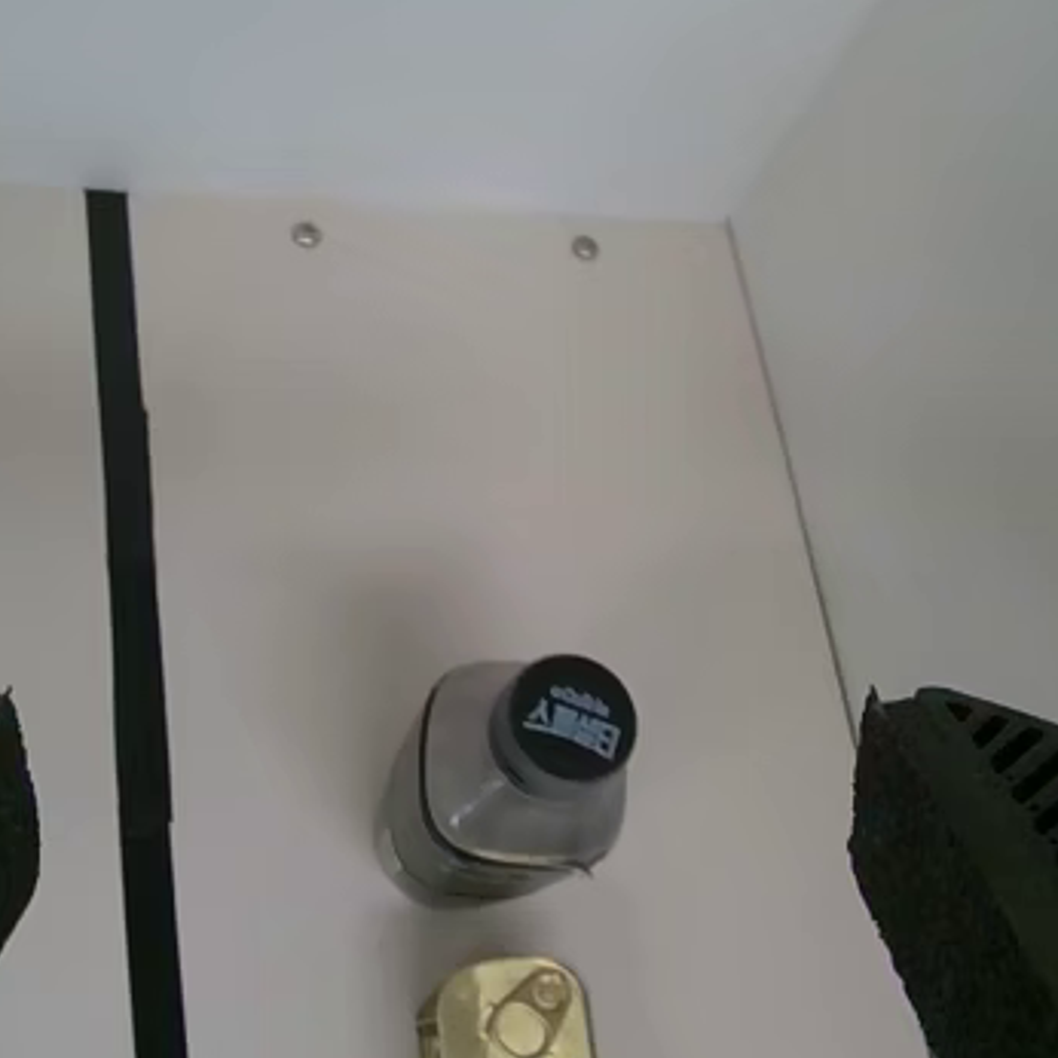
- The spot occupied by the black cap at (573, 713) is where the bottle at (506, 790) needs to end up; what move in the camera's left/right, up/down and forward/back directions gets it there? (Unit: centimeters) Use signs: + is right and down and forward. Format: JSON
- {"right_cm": 1.9, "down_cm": -2.3, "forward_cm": -1.2}
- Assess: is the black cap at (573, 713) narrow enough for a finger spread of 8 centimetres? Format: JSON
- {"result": true}
